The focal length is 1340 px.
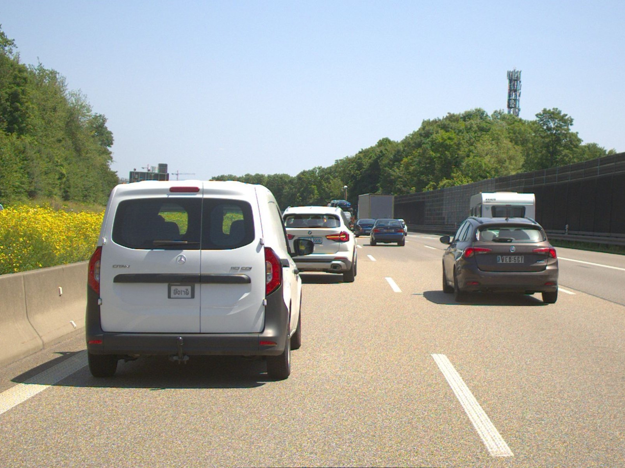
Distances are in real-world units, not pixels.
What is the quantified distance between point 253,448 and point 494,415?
2.37m

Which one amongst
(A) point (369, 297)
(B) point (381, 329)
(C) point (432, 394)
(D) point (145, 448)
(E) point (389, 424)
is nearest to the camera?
(D) point (145, 448)

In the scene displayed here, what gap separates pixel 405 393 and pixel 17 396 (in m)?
3.29

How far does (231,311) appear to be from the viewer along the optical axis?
1075cm

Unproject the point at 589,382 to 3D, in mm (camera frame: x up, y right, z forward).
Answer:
(-1378, 2594, 12495)

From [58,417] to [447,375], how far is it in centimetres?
427

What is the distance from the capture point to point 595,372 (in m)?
13.2

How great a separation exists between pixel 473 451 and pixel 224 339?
2737 millimetres

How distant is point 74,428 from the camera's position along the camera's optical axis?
9.61m

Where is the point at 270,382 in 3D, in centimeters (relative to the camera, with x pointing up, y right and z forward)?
(-123, -35, 1107)

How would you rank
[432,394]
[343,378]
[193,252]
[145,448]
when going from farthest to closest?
[343,378], [432,394], [193,252], [145,448]

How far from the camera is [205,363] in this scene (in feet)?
34.9

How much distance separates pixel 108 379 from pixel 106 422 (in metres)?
1.69

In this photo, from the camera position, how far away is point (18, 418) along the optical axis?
10036 mm

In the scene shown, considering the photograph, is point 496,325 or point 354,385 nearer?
point 354,385

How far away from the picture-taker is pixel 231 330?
35.2ft

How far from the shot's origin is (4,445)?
8843mm

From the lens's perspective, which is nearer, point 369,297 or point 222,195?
point 222,195

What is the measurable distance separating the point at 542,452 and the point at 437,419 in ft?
4.74

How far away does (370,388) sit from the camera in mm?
11915

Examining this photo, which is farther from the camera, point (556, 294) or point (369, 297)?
point (369, 297)

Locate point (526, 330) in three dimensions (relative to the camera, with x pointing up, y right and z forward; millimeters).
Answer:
(-1296, 2900, 18117)

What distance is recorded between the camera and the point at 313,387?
11.9 metres
